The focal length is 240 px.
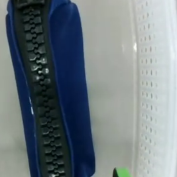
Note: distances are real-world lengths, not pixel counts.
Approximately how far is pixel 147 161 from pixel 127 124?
0.05 metres

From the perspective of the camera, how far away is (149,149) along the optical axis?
262 mm

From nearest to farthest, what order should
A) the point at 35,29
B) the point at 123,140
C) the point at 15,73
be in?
the point at 35,29
the point at 15,73
the point at 123,140

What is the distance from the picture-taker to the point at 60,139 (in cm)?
18.5

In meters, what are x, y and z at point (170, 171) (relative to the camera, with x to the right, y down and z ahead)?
(0.083, 0.079, 0.222)

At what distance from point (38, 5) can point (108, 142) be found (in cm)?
17.8

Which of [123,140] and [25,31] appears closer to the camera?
[25,31]

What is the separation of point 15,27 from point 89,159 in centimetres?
16.1

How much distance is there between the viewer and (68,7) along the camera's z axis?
220 millimetres

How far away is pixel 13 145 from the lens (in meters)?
0.27

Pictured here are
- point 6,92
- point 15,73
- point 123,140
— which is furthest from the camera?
point 123,140

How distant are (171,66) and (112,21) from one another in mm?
94

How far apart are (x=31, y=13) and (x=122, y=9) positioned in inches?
5.34

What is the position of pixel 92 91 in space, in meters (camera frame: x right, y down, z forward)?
(0.005, 0.003, 0.280)

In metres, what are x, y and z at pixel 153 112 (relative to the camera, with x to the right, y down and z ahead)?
(0.070, 0.024, 0.253)

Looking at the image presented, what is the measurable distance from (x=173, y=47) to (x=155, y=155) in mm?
112

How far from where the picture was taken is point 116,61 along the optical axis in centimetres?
28.2

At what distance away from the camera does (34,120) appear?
183 mm

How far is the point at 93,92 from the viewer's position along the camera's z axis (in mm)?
281

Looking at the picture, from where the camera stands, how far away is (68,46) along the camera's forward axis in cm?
22.4

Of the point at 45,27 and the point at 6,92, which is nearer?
the point at 45,27

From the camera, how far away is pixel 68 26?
8.67 inches

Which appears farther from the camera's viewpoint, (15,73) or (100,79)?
(100,79)
